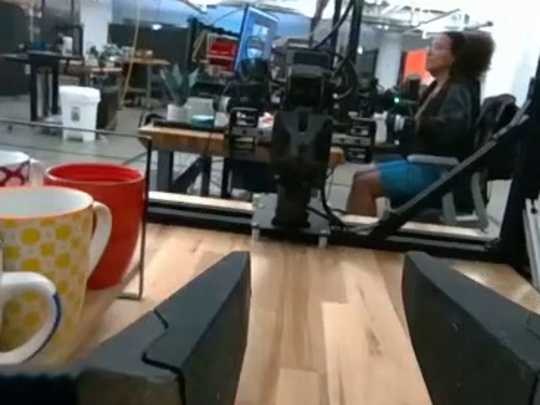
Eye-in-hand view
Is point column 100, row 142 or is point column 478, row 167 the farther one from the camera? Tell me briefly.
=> I think point column 100, row 142.
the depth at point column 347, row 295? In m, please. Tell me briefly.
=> It's 0.596 m away.
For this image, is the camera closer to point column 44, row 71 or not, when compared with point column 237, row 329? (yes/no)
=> No
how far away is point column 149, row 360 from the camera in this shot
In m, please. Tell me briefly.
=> Approximately 0.061 m.
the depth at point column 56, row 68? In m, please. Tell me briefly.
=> About 5.151 m from the camera.
